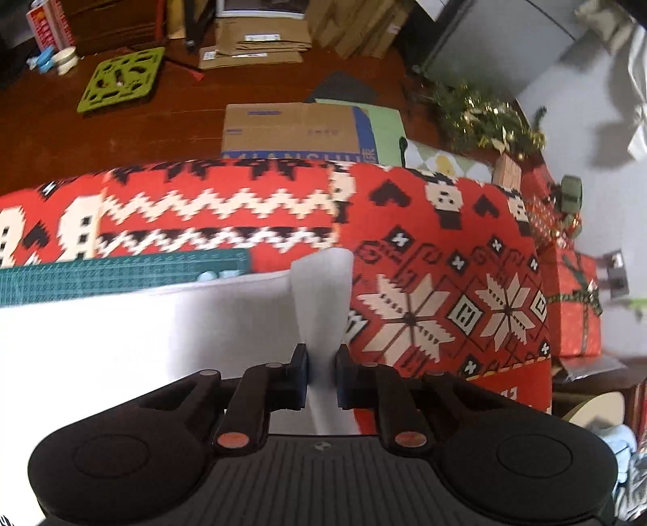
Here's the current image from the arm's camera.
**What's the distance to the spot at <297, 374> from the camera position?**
Roughly 10.0 centimeters from the viewpoint.

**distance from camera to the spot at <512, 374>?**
Roughly 27.0 centimeters from the viewpoint.

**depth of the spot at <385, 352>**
It's 24.6 centimeters away.

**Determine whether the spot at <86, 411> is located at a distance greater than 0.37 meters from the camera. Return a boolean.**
False

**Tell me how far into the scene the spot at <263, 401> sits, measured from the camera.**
About 7.9 centimeters from the camera.

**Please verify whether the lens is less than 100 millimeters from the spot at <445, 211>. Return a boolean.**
False

